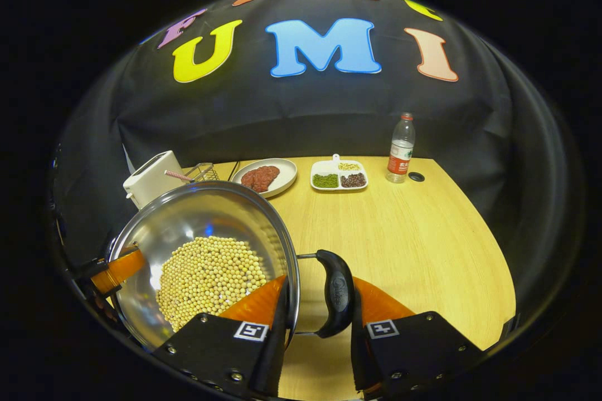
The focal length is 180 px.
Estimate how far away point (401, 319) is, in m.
0.06
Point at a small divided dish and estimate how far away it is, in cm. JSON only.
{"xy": [325, 167], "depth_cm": 54.8}
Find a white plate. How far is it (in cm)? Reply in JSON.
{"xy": [276, 188], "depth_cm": 45.8}
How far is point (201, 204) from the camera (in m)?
0.21
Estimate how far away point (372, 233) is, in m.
0.36
